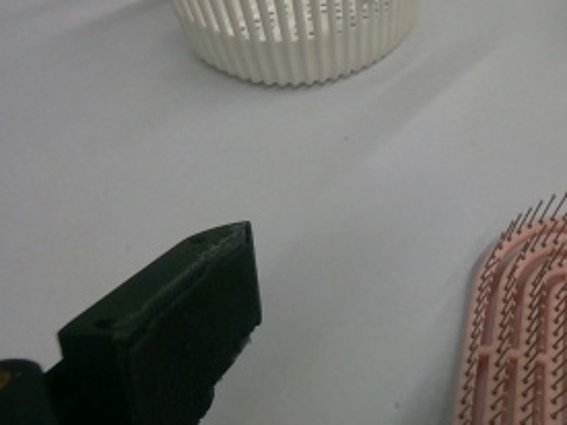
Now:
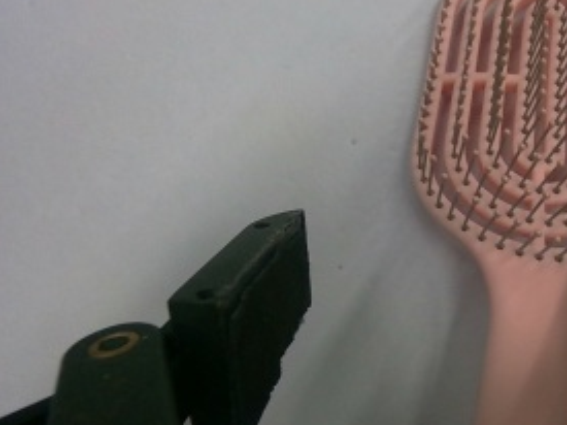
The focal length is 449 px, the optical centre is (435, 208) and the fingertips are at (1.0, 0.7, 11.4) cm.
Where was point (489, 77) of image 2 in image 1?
[521, 355]
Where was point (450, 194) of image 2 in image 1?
out of view
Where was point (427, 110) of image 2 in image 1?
[467, 384]
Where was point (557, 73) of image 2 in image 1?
out of view
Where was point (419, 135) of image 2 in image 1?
[459, 410]
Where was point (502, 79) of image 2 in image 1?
[532, 358]
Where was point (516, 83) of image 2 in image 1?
[544, 363]
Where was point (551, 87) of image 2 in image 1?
out of view
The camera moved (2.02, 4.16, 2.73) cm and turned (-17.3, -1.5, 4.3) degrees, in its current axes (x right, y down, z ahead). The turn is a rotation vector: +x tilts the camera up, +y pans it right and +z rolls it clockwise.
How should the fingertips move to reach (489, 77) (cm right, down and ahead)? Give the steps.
In image 1: (521, 355)
Lens distortion: small
Corrected for the turn = (521, 355) rotated by (17.3, 1.5, -4.3) degrees = (534, 208)
Parallax in y = 208 - 77 = 131 px
Pixels from centre = 208 - 208 = 0 px
Depth = (focal length × move down - pixels from centre × move ahead) / parallax = (449 × 4.16 - 0 × 2.73) / 131 = (1867.84 - 0) / 131 = 1867.84 / 131 = 14.3 cm
Right of the camera = (x - centre x) × depth / focal length = (489 - 435) × 14.3 / 449 = 1.7 cm
Down from the camera = (y - centre y) × depth / focal length = (77 - 208) × 14.3 / 449 = -4.2 cm
From the fingertips = (right, down, depth) - fingertips = (1.7, -4.2, 14.3) - (1.0, 0.7, 11.4) = (0.7, -4.9, 2.9) cm
Between the fingers? no
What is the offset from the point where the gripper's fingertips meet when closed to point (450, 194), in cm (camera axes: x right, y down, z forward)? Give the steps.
In image 1: out of view, so can't triangulate
Estimated depth ≈ 12.6 cm
Right of the camera = (x - centre x) × depth / focal length = (450 - 435) × 12.6 / 449 = 0.4 cm
Down from the camera = (y - centre y) × depth / focal length = (194 - 208) × 12.6 / 449 = -0.4 cm
From the fingertips = (right, down, depth) - fingertips = (0.4, -0.4, 12.6) - (1.0, 0.7, 11.4) = (-0.6, -1.1, 1.2) cm
Between the fingers? no
